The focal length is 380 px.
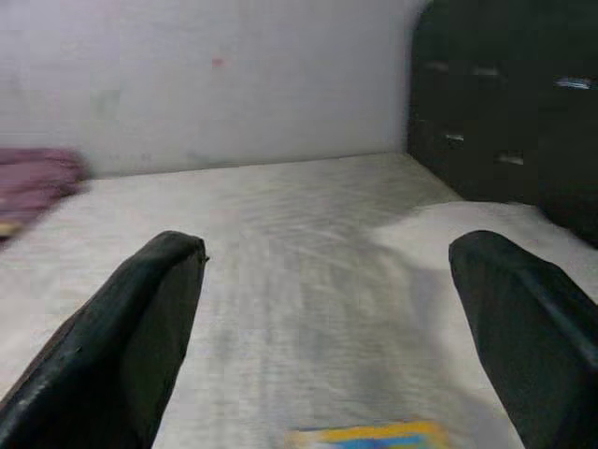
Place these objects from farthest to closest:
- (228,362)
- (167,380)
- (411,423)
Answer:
(228,362), (411,423), (167,380)

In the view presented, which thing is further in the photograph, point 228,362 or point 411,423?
point 228,362

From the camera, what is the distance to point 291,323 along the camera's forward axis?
66.9 centimetres

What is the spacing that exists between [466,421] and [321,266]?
424 mm

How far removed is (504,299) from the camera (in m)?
0.080

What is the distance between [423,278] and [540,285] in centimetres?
53.4

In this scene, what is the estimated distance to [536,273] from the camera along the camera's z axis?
0.075m

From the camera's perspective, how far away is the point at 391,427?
0.486m

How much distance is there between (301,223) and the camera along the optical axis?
3.299 feet

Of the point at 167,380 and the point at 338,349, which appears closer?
the point at 167,380

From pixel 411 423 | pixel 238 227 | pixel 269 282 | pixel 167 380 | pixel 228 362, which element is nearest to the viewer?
pixel 167 380

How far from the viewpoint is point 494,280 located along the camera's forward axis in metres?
0.083

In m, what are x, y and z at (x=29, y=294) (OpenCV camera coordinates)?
(-0.570, 0.154, 0.804)

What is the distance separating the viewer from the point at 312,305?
708mm

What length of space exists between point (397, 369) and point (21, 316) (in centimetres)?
70.5

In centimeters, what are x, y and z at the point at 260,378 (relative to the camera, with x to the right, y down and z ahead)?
(-5.8, 23.3, 56.5)

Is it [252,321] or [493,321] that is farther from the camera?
[252,321]

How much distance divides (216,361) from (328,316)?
205 mm

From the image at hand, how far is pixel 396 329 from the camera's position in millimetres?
644

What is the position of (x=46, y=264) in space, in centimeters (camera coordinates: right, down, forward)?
(-60.3, 10.3, 90.7)

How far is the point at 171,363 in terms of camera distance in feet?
0.266

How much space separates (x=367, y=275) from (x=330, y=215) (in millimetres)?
287
